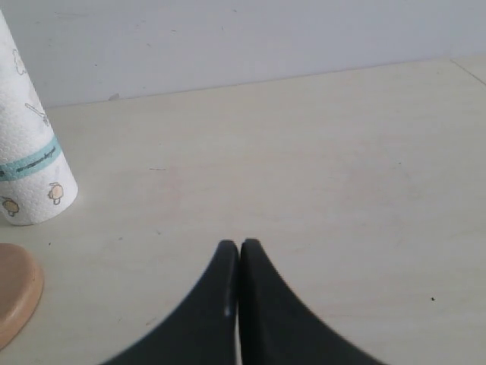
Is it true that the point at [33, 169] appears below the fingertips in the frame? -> No.
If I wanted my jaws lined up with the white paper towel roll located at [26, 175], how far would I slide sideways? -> Left: 0.218 meters.
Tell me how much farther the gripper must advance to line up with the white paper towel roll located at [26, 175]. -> About 0.263 meters.
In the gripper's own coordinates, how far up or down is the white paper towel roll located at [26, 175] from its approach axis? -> Down: 0.072 meters.
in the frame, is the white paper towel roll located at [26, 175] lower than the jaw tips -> No.
